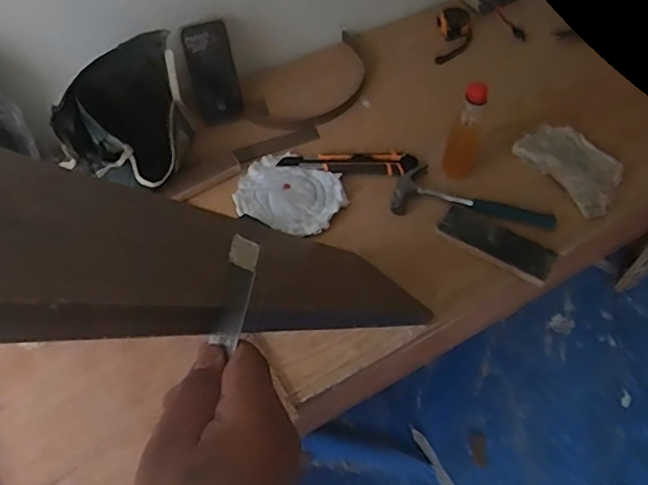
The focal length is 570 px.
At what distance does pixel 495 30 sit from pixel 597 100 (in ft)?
0.817

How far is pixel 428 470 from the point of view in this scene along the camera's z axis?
1.242 metres

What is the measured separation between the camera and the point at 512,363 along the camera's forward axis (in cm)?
139.0

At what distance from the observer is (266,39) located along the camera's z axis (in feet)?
3.340

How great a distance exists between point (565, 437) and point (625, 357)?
0.313 m

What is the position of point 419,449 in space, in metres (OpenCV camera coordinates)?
(0.212, 0.462, 1.273)

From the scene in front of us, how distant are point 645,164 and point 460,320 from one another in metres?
0.426

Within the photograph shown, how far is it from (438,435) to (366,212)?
26.13 inches

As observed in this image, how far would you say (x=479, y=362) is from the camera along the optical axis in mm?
1391

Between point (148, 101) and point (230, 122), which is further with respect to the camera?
point (230, 122)

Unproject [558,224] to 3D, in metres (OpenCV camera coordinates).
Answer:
(0.365, -0.028, 0.890)

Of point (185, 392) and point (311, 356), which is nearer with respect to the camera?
point (185, 392)

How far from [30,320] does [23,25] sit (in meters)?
0.747

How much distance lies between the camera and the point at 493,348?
1.404 metres

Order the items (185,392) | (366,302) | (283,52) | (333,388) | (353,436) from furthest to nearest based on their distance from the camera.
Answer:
(353,436), (283,52), (366,302), (333,388), (185,392)

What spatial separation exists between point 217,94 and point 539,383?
99.5 centimetres

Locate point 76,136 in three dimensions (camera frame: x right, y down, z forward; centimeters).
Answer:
(-33.8, -14.5, 78.3)

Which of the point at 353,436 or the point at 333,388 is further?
the point at 353,436

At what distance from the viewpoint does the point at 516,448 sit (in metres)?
1.288

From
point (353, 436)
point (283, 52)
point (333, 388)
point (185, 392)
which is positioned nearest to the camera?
point (185, 392)

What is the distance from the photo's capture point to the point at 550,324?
1453 millimetres

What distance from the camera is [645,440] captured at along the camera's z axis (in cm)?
128.5

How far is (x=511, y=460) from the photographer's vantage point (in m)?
1.275
